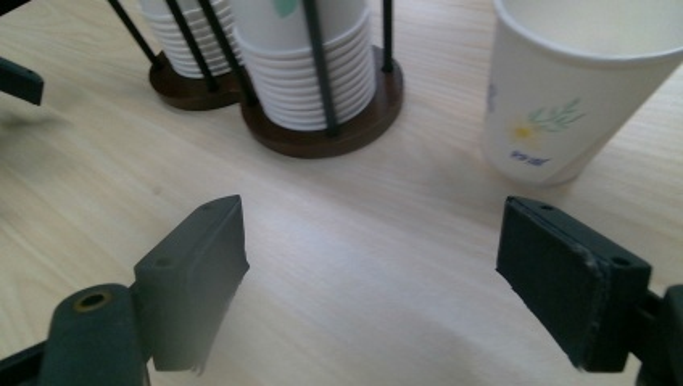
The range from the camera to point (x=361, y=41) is 17.8 cm.
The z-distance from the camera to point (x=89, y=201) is 21.3 cm.
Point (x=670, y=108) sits 19.0 cm from the camera.
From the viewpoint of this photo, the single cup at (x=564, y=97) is 12.4 cm away.
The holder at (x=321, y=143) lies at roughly 19.6 cm from the camera.
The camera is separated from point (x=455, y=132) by 20.3 cm.
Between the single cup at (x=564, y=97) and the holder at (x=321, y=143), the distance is 11.6 cm.
